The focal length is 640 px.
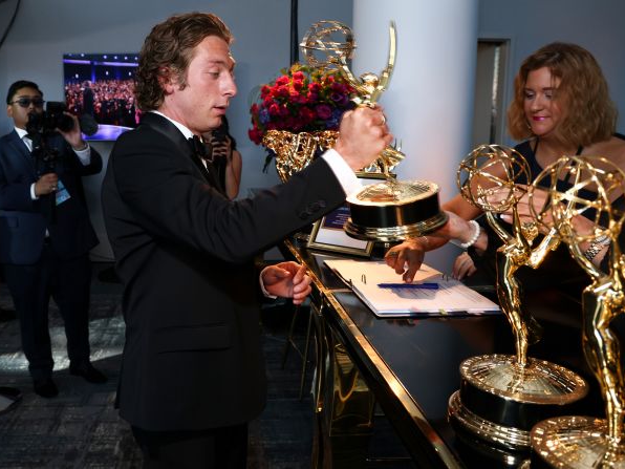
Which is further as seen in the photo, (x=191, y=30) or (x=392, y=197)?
(x=191, y=30)

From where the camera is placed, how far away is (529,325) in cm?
113

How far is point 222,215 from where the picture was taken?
1299 millimetres

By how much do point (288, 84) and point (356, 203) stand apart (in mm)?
1836

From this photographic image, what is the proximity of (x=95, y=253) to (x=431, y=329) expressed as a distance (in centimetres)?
617

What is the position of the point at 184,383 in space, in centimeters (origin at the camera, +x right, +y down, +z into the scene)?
(-31, 35, 154)

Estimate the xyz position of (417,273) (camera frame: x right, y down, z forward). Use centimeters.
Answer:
(34, 13, 208)

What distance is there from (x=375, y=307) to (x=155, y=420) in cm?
61

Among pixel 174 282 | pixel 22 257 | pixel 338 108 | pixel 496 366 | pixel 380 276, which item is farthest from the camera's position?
pixel 22 257

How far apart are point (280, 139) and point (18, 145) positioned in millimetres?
1674

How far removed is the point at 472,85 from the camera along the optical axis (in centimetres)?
296

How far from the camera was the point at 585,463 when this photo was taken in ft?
2.52

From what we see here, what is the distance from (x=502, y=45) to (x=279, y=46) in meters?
2.51

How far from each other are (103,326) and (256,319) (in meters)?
3.65

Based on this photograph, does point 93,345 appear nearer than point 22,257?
No

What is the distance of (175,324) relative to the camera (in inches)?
60.3

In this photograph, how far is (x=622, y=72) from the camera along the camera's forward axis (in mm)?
7184

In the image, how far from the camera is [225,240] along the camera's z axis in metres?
1.29

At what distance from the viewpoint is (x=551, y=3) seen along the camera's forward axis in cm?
708

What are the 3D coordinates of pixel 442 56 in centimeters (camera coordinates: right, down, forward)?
(57, -79, 283)

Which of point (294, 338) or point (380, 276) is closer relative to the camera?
point (380, 276)

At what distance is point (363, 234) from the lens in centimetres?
119

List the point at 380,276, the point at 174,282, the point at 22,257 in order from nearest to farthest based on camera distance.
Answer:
the point at 174,282 → the point at 380,276 → the point at 22,257
